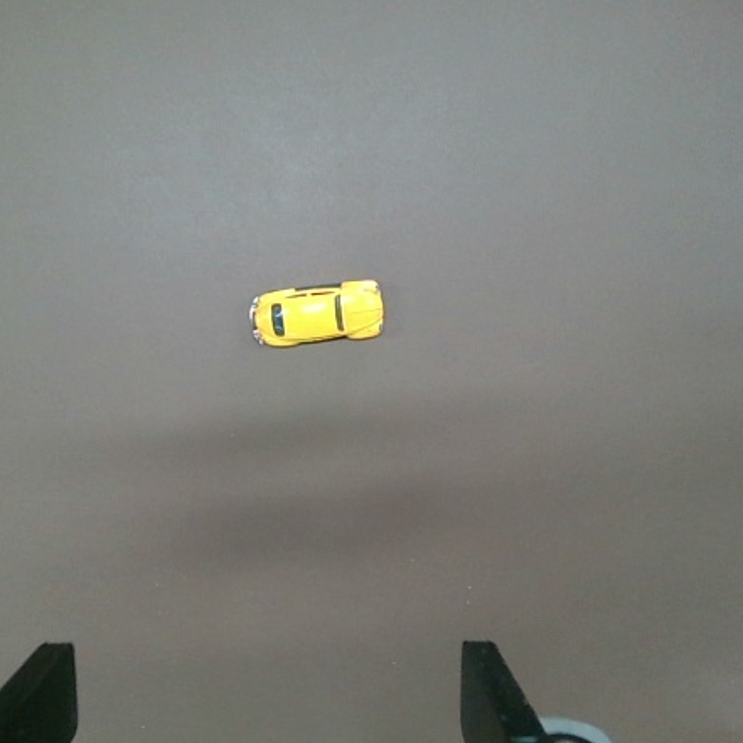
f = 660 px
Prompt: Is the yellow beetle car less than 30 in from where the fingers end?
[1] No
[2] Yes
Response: 2

